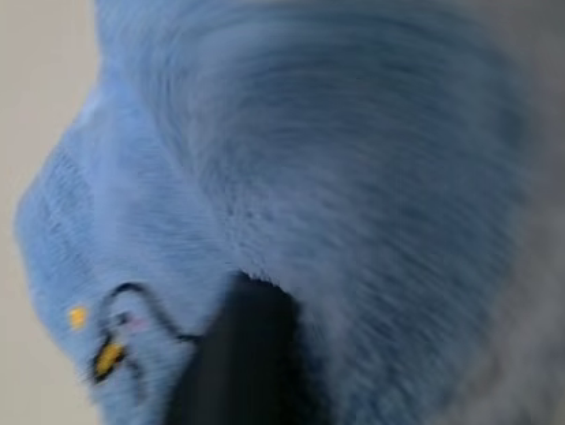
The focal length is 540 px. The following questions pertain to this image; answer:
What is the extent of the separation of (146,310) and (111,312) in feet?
0.046

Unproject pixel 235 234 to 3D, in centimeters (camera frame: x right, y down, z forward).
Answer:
(-0.8, 0.4, 9.0)

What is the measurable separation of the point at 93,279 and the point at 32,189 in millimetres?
60

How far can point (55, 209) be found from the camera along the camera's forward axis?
0.504ft

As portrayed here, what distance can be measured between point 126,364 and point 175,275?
0.023m

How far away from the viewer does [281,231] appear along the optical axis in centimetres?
8.0

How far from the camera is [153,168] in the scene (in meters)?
0.114

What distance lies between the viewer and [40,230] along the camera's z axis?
0.158m

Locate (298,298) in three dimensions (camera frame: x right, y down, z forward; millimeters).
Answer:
(2, 12, 74)

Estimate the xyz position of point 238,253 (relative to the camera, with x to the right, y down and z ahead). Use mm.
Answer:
(-7, 7, 88)

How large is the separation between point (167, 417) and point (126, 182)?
70mm

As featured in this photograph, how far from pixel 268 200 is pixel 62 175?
9.6 centimetres

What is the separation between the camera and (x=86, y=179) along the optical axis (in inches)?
5.55

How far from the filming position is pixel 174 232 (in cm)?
10.7

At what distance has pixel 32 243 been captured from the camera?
0.526ft

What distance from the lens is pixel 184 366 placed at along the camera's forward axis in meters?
0.066

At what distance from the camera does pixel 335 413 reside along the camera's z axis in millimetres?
67
